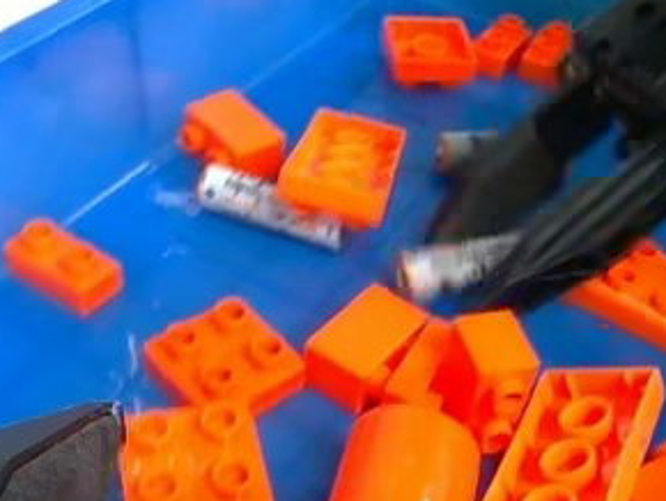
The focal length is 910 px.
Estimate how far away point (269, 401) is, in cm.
23.0
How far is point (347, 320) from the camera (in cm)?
23.5
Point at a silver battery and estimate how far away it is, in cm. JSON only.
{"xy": [237, 194], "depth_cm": 26.8}
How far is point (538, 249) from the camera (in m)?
0.251
